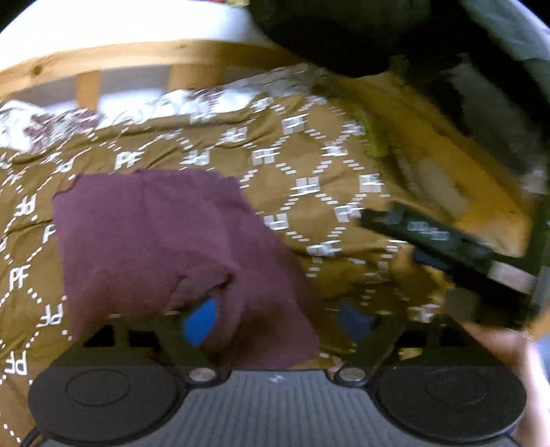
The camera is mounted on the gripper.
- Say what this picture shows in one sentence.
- A gripper with blue fingertips reaches toward a dark brownish-purple piece of fabric lying on a tan cloth with a flower pattern.
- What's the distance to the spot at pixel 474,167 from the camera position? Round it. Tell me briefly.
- Looks like 33 cm.
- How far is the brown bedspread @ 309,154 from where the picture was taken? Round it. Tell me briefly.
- 35 cm, roughly.
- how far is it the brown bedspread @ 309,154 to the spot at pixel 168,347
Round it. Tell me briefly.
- 33 cm or so.
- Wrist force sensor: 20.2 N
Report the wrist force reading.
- 20.2 N
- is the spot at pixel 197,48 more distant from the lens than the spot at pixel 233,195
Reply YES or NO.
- YES.
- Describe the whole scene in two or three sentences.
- A dark brownish-purple piece of cloth, possibly a garment, lies on a tan covering printed with rows of white and purple flowers. A black gripper with blue fingertips reaches in from the bottom, and another dark device is partly visible and blurred on the right. A wooden edge runs along the back of the patterned surface.
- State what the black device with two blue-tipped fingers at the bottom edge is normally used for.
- gripping and picking up objects
